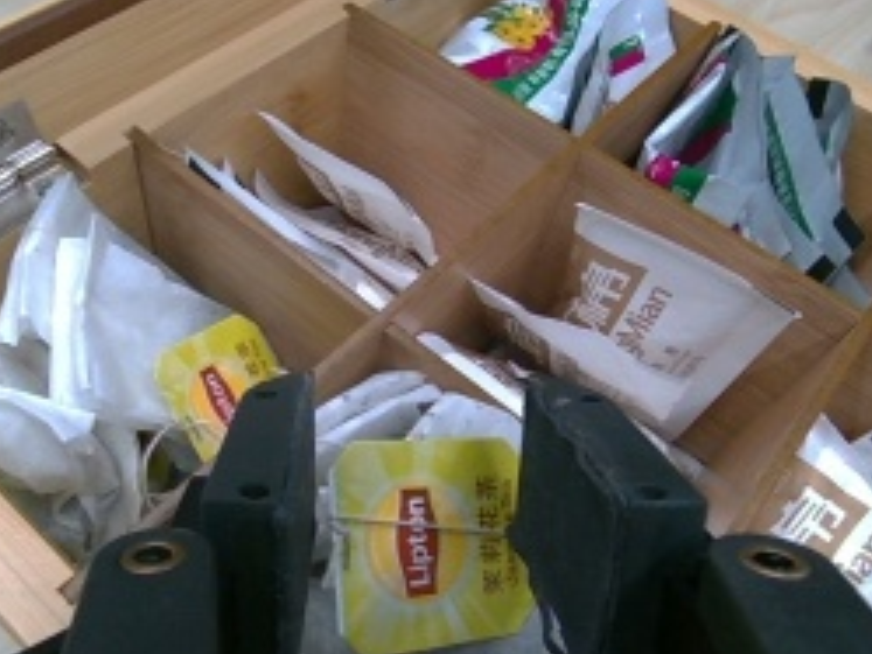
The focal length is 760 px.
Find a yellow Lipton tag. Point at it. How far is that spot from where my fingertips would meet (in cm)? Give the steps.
Where the fingertips would meet: pixel (422, 452), depth ≈ 11.4 cm
Yellow Lipton tag: pixel (432, 575), depth ≈ 10.5 cm
Ahead = object depth - fingertip depth = 10.5 - 11.4 = -0.9 cm
Right of the fingertips ≈ 0.1 cm
Down from the fingertips ≈ 1.6 cm
Straight-line distance = sqrt(ahead^2 + right^2 + down^2) = sqrt((-0.9)^2 + 0.1^2 + 1.6^2) = 1.8 cm
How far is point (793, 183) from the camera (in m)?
0.169
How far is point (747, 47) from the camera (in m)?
0.195
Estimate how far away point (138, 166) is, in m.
0.168
